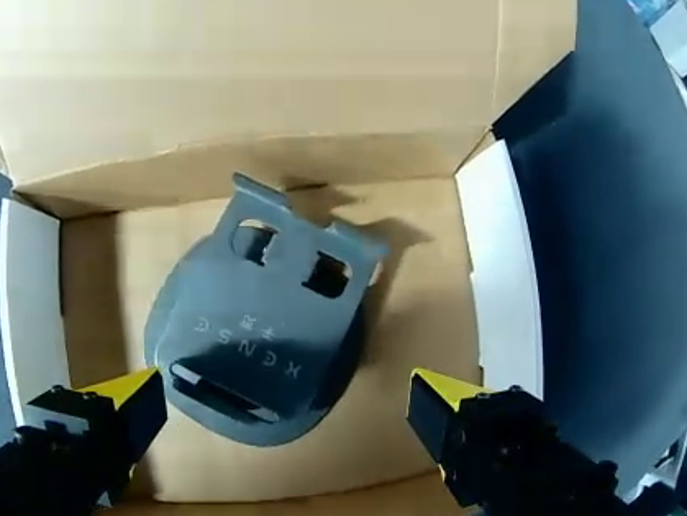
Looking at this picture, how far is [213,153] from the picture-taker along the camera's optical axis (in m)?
0.105

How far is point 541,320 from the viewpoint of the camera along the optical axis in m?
0.155

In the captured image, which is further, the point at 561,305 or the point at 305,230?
the point at 561,305

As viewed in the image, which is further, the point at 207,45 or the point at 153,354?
the point at 153,354

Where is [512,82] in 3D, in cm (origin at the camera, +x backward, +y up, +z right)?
(-11.0, 6.6, 6.8)

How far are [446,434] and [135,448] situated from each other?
3.17 inches

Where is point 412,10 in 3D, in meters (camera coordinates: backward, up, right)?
(-0.091, 0.080, 0.026)

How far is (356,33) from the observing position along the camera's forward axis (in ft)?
0.304

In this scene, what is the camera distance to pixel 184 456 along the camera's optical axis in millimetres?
116

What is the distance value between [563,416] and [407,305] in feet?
0.406

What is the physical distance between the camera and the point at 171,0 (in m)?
0.070

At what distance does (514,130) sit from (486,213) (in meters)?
0.073

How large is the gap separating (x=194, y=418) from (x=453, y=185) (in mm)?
146

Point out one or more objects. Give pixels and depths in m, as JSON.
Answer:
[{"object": "open cardboard box", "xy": [253, 31], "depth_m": 0.085}]

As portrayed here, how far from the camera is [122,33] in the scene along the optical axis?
0.071 m

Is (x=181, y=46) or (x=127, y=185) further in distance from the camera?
(x=127, y=185)

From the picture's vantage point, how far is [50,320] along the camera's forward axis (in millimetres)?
103

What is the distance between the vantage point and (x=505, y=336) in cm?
12.7
